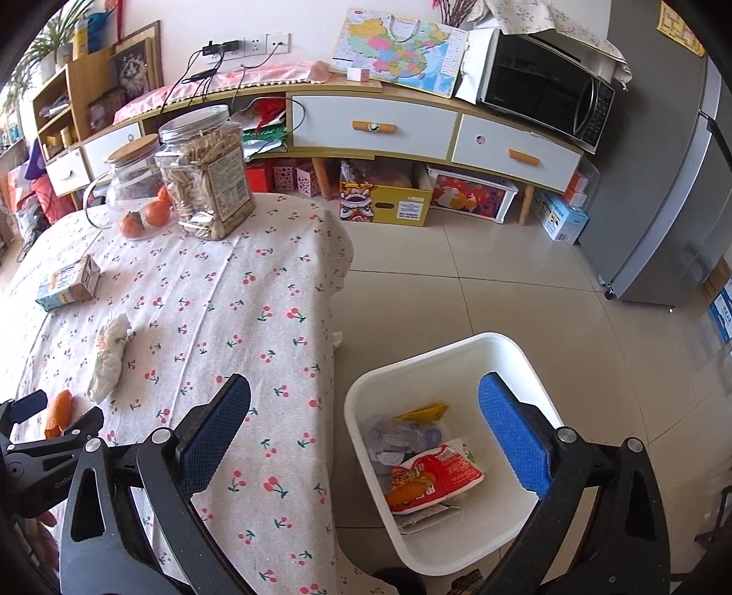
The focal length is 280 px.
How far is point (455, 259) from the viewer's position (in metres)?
0.809

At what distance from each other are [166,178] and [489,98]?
0.773 meters

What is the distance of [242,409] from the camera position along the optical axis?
0.097 m

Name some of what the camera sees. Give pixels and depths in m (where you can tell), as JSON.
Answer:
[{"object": "tissue", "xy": [109, 355]}, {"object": "fridge", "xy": [664, 183]}, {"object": "white bin", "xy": [522, 357], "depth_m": 0.301}, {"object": "low cabinet", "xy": [412, 124], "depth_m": 0.698}]

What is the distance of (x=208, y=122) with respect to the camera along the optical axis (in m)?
0.217

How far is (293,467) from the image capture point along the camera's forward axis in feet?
0.571

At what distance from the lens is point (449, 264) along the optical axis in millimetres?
794

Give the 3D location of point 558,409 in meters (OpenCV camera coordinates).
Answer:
(0.464, 0.267, 0.526)

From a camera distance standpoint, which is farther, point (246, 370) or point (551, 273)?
point (551, 273)

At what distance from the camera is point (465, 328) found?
0.657m

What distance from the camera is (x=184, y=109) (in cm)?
63.0

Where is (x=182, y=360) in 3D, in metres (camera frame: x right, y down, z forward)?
(-0.164, 0.056, 0.210)

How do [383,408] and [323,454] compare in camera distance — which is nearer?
[323,454]

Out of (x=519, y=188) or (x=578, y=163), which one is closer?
(x=578, y=163)

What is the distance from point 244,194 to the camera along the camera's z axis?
32.2cm

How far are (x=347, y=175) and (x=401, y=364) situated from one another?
0.700 metres

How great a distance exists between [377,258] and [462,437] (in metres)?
0.514

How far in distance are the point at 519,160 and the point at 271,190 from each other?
877 mm
